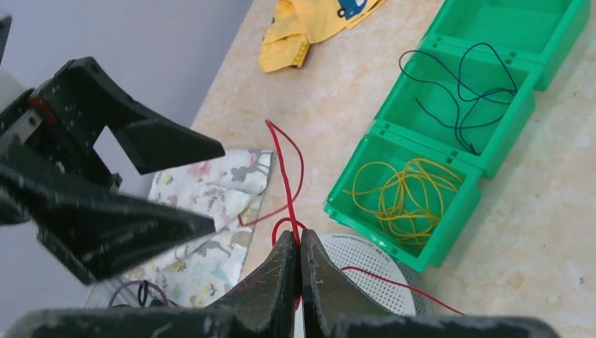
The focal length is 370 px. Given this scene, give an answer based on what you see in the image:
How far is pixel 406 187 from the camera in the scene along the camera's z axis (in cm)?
47.4

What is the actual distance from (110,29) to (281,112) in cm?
36.3

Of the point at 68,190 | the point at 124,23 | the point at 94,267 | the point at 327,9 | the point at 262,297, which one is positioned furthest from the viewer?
the point at 124,23

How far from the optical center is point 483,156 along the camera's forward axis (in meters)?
0.366

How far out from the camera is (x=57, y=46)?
665mm

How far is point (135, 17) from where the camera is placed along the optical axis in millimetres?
742

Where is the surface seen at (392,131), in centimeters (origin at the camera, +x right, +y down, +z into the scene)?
(11.1, -4.4, 43.6)

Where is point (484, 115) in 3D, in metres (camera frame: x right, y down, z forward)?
(0.232, -0.066, 0.454)

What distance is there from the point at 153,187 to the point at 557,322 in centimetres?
75.6

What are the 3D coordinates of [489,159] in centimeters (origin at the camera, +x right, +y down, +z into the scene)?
(19.3, -0.9, 36.5)

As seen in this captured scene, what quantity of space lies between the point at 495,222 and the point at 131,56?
0.714m

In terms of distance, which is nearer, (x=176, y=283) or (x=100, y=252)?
(x=100, y=252)

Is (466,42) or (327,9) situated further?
(327,9)

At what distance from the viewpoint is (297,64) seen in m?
0.663

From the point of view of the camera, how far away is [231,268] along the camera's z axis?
23.98 inches

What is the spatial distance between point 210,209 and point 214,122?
0.667 feet

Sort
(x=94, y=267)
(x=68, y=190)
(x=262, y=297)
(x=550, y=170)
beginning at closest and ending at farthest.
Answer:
(x=262, y=297)
(x=68, y=190)
(x=94, y=267)
(x=550, y=170)

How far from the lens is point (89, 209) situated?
213 mm

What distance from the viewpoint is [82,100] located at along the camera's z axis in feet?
0.895

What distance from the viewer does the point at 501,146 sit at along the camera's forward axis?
1.304 ft

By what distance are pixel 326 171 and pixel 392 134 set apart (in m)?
0.158

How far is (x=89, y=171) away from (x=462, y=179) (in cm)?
34.9

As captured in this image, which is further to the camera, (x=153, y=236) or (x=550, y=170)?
(x=550, y=170)
